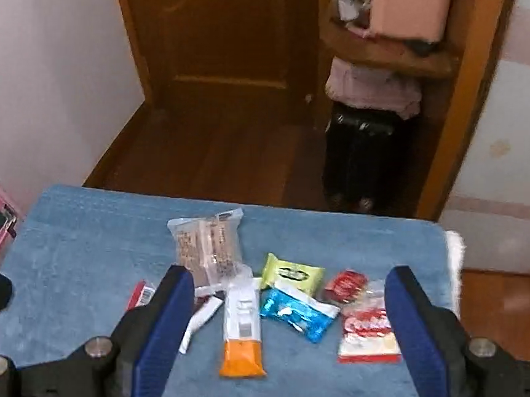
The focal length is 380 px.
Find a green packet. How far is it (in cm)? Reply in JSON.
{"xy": [299, 276], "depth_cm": 44.4}
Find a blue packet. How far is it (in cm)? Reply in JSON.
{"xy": [286, 303], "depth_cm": 41.7}
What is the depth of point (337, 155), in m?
1.209
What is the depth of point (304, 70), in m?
1.480
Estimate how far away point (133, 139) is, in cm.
163.7
